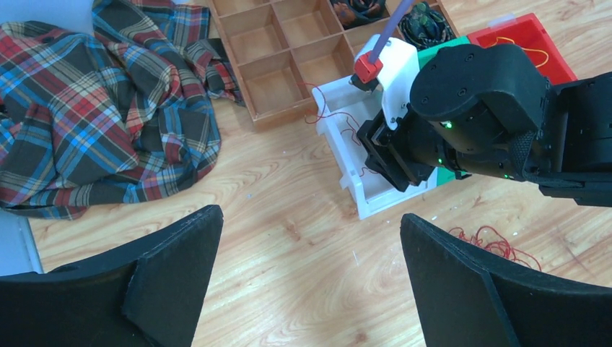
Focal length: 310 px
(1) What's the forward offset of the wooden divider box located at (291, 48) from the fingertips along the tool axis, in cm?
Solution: 35.5 centimetres
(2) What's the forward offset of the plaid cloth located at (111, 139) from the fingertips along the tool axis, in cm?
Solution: 20.8 centimetres
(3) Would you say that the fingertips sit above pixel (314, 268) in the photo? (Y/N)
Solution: Y
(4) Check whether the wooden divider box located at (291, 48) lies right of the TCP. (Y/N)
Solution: N
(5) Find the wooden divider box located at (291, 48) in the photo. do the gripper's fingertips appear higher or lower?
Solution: Lower
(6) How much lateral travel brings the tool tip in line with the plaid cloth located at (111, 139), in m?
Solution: Left 0.262 metres
